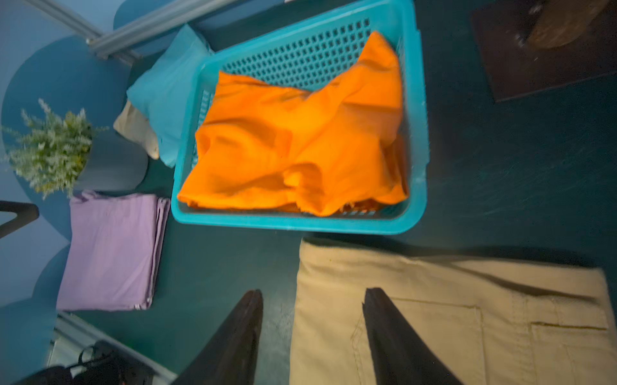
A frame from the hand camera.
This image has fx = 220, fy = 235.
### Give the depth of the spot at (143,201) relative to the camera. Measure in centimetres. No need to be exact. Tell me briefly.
Somewhere near 49cm.

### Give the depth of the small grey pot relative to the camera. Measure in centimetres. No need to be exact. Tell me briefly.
It's roughly 47cm from the lens.

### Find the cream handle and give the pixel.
The camera can't see the cream handle from here.

